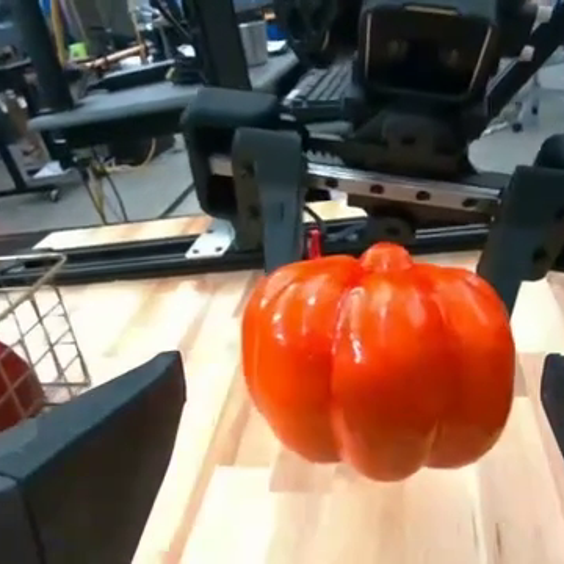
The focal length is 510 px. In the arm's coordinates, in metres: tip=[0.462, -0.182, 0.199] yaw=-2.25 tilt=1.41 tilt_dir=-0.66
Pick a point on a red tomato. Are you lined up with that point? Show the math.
Red tomato: pixel (379, 364)
Where the gripper would land if it went straight down: (373, 436)
Error right in the image ≈ 0.004 m
Error up in the image ≈ 0.010 m
Image right, in the arm's axes = (cos(yaw), sin(yaw)) = (cos(-2.25), sin(-2.25)) = (-0.628, -0.778)
Image up, in the arm's axes = (-sin(yaw), cos(yaw)) = (0.778, -0.628)
Move = error right × image right + error up × image up = 0.004 × (-0.628, -0.778) + 0.010 × (0.778, -0.628) = (0.005, -0.009) m
Target = tip + move = (0.462, -0.182) + (0.005, -0.009) = (0.467, -0.191) m
Length of the move = √(0.005² + (-0.009)²) = 0.010 m
Lined up (within 0.02 m)? 0.010 < 0.02, so yes
